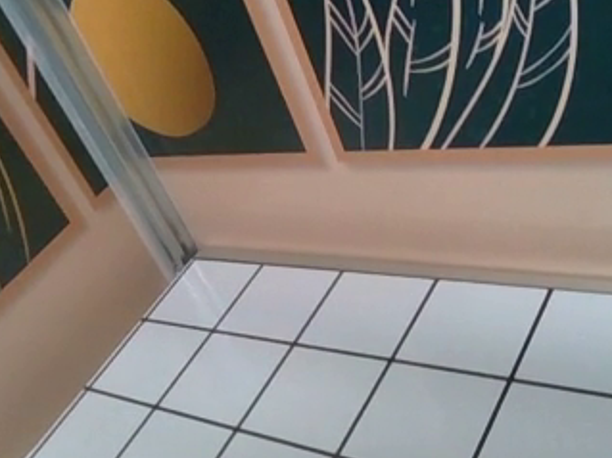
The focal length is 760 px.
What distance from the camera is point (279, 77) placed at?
68.0 centimetres

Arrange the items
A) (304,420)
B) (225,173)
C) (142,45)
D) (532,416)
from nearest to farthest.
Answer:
(532,416) → (304,420) → (142,45) → (225,173)

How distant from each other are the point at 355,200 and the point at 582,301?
0.224 metres

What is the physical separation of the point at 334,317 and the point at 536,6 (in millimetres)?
307

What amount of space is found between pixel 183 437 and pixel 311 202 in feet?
0.871

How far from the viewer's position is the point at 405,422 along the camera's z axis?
57.1cm

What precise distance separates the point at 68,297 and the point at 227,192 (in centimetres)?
20.8

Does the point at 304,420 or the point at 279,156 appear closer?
the point at 304,420

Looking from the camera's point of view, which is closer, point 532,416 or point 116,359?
point 532,416

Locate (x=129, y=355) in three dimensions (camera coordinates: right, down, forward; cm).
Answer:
(-18.2, 13.0, 76.0)

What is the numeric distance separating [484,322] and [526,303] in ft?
0.120

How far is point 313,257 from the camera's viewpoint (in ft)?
2.573

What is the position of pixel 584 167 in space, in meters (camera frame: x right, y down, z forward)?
(0.204, -0.044, 0.587)

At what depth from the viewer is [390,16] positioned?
0.586 meters

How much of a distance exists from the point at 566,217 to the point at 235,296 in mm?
328

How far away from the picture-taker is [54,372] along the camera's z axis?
0.776m

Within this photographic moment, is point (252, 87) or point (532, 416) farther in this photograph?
point (252, 87)

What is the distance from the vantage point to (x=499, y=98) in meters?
0.586

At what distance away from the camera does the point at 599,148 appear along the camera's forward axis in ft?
1.874

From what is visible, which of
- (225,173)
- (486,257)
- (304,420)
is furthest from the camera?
(225,173)

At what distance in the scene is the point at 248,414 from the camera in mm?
633

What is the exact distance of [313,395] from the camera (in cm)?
62.7

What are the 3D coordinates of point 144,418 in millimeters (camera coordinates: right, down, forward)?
(-148, 174, 675)
